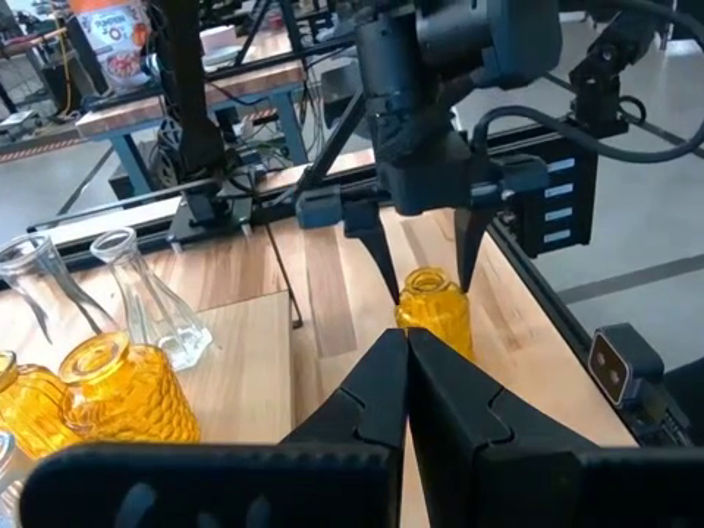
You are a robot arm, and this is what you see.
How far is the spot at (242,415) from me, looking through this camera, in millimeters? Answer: ~374 mm.
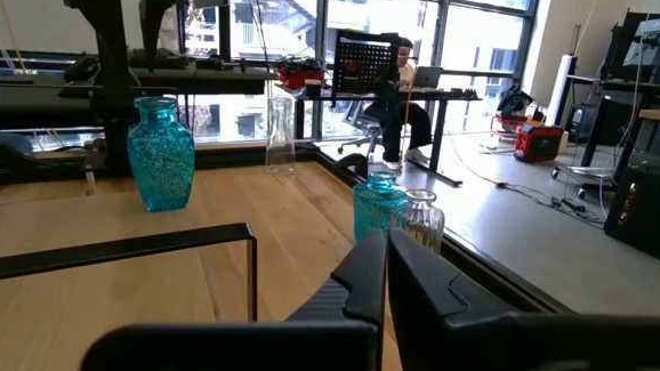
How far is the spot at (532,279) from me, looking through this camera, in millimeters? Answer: ~2016 mm.
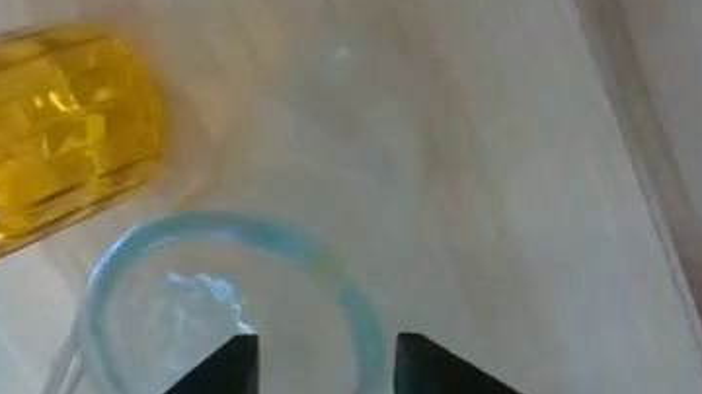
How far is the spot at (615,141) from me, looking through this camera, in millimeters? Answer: ~216 mm.
